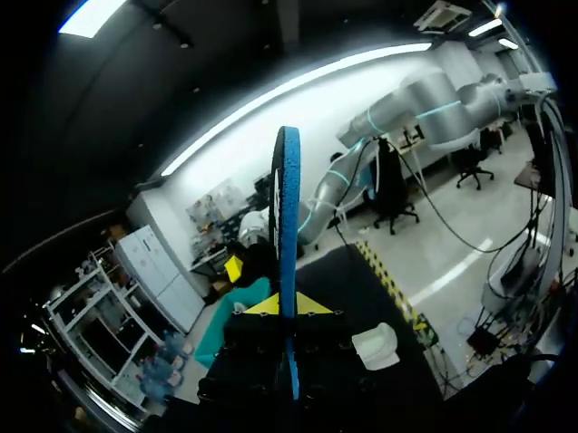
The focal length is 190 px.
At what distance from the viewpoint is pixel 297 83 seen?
7.849 ft

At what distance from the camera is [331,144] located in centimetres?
292.6

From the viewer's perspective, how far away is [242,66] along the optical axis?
2305 millimetres

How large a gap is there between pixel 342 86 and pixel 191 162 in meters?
3.08

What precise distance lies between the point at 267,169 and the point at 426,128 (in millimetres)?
2969

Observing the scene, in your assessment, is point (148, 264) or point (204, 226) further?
point (204, 226)

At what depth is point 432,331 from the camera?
803 mm

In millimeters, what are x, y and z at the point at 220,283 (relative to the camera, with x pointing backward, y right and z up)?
(-3173, -1256, -1223)

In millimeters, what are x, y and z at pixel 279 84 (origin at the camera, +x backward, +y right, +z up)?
(-2369, -137, 1974)

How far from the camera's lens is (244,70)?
2391 mm

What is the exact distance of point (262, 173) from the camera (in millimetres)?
3145

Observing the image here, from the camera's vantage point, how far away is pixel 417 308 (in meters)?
1.05

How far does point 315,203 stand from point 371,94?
3.22 meters

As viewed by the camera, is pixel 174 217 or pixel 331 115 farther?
pixel 174 217

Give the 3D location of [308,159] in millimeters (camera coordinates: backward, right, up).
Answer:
(-3026, 310, 926)

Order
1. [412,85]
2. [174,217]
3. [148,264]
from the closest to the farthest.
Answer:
[412,85] → [148,264] → [174,217]

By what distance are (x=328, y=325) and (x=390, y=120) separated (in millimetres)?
493

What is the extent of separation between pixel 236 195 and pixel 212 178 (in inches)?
28.59

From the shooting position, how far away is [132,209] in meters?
2.90

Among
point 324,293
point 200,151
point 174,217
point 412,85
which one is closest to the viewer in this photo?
point 412,85

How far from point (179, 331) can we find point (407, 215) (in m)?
3.90

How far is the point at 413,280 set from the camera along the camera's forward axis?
1314 mm

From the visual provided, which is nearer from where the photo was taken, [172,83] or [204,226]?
[172,83]
